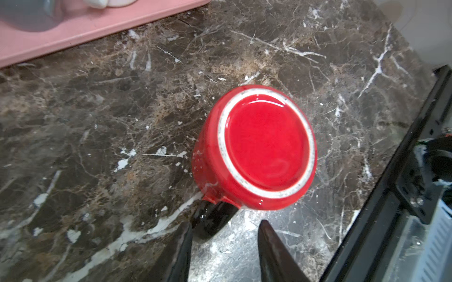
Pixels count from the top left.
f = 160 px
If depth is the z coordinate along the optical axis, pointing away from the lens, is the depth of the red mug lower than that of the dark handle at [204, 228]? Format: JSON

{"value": "yes"}

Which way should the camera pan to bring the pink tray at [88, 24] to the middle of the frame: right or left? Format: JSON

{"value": "left"}

